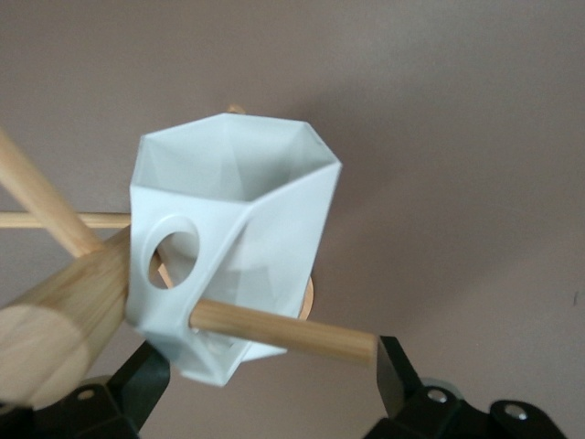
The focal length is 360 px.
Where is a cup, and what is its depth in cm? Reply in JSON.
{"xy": [233, 230], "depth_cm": 11.1}
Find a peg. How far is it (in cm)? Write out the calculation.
Location: (284, 332)
Edges: (192, 313), (377, 351)
Size in pixels = √((377 - 192)² + (351 - 313)²) = 189 px
Real size ≈ 5.6 cm
Depth = focal length × real size / size in pixels = 360 × 5.6 / 189 = 10.7 cm
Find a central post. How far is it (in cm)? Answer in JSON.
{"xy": [55, 339], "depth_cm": 7.8}
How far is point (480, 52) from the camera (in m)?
0.38
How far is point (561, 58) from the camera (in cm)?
39.5
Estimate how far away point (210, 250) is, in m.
0.11
